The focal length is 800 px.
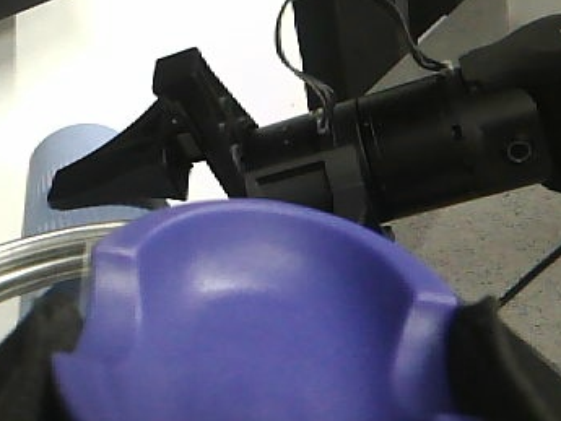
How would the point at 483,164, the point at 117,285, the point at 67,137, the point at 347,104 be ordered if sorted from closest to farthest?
the point at 117,285
the point at 483,164
the point at 347,104
the point at 67,137

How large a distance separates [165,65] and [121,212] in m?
0.071

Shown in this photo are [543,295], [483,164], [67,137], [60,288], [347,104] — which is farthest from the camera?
[543,295]

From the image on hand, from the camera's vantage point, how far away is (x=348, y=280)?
129 mm

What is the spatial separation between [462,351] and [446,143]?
0.218 metres

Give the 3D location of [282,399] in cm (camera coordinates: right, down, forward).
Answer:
(0.0, 2.6, 11.3)

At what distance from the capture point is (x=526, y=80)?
0.315 meters

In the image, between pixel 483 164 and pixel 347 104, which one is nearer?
pixel 483 164

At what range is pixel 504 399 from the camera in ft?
0.335

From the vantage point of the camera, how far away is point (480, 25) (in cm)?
128.9

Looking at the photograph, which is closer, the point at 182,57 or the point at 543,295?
the point at 182,57

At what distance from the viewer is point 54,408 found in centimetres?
10.2

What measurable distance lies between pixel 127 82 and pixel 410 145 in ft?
1.338

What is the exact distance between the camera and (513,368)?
105 mm

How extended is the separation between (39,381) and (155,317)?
0.021 metres

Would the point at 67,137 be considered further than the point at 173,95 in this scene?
Yes

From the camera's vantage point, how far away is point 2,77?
564mm

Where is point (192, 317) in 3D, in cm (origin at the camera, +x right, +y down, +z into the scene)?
(-1.3, 1.6, 12.1)

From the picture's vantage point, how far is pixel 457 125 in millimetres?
321

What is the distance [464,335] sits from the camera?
4.49 inches

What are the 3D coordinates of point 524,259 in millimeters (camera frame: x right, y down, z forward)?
(212, 41, 709)

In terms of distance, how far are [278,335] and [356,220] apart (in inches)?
8.49
